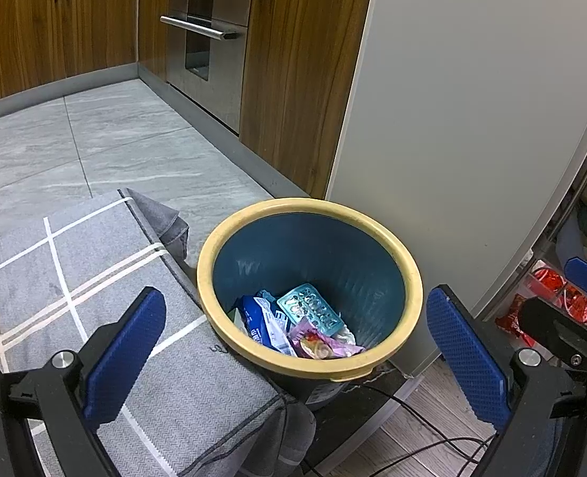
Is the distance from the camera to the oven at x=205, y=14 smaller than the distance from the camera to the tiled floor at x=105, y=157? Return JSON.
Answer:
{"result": true}
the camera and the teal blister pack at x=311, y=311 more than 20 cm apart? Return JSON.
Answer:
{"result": true}
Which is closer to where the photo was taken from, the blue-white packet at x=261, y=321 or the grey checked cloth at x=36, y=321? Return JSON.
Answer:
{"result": "grey checked cloth"}
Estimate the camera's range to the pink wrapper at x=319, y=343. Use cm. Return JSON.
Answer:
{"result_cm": 43.2}
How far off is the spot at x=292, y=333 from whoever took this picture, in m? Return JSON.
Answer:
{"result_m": 0.458}
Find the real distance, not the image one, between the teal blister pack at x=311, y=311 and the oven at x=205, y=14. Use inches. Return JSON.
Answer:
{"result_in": 34.5}
